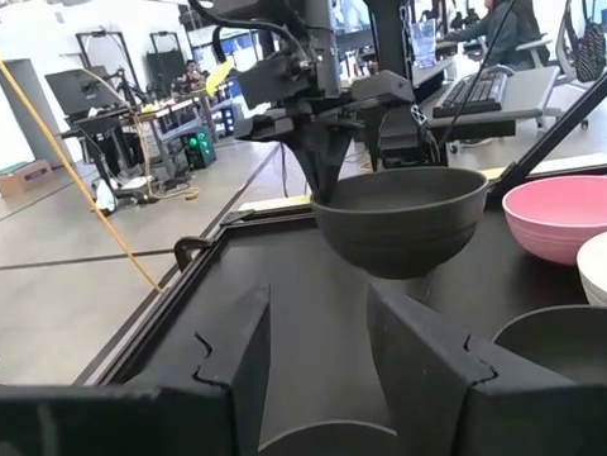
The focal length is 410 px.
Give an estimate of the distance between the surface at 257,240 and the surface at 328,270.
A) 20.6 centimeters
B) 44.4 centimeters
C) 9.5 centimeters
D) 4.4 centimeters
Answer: A
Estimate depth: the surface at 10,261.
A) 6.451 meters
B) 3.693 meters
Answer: B
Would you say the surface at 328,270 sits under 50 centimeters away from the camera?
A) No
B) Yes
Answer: A
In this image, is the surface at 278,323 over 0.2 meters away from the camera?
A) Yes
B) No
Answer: A
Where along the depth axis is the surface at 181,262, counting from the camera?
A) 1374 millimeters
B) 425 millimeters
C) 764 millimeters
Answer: C
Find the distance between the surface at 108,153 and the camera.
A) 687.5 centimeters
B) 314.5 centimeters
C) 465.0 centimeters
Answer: C
